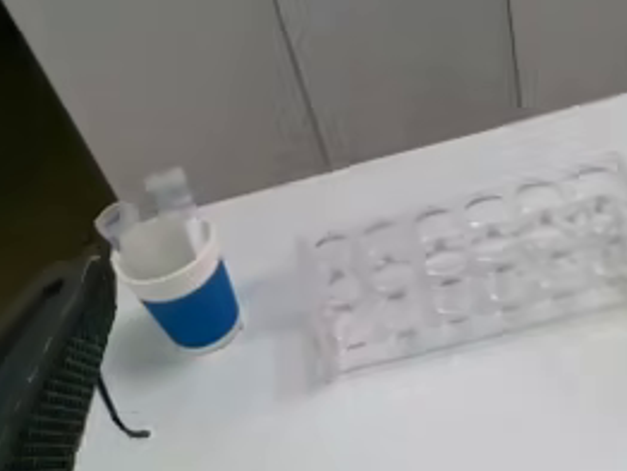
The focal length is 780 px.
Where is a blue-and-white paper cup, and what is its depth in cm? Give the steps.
Pixel: (171, 273)
Edges: (140, 225), (234, 333)
Size in pixels = √((234 - 140)² + (333 - 225)²) = 143 px
Real size ≈ 10.9 cm
Distance = focal length · real size / size in pixels = 780 · 10.9 / 143 = 59.5 cm
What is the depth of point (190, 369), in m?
0.598
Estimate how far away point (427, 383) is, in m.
0.530
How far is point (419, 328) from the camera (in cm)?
56.0
